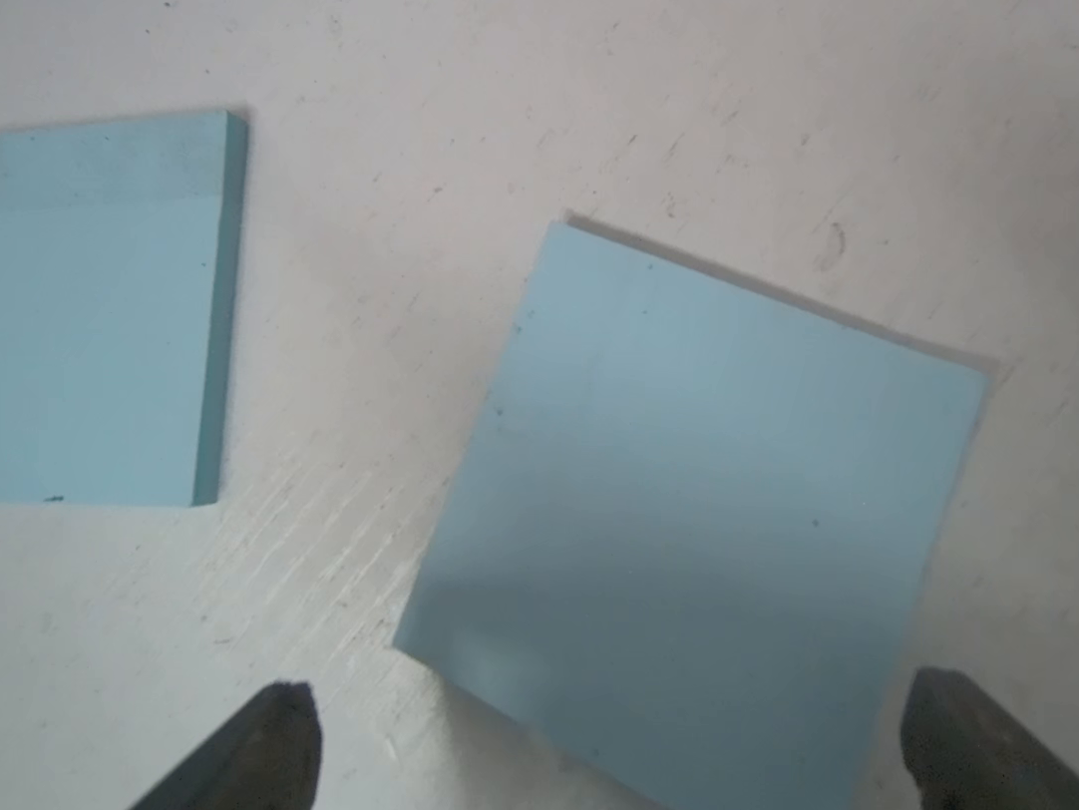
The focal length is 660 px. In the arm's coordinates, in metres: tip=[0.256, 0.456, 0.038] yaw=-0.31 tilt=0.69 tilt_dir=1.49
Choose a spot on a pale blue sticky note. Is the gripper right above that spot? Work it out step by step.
Pale blue sticky note: pixel (673, 571)
Going straight down, the gripper lands at: (592, 659)
Gap right in the image: about 0.014 m
Gap up in the image: about 0.014 m
Image right, in the arm's axes = (cos(yaw), sin(yaw)) = (cos(-0.31), sin(-0.31)) = (0.952, -0.305)
Image up, in the arm's axes = (-sin(yaw), cos(yaw)) = (0.305, 0.952)
Move = gap right * image right + gap up * image up = 0.014 * (0.952, -0.305) + 0.014 * (0.305, 0.952) = (0.018, 0.009) m
Goal = tip + move = (0.256, 0.456) + (0.018, 0.009) = (0.274, 0.465) m
Length of the move = sqrt(0.018^2 + 0.009^2) = 0.02012 m
Lined up (within 0.02 m)? 0.02012 >= 0.02, so no
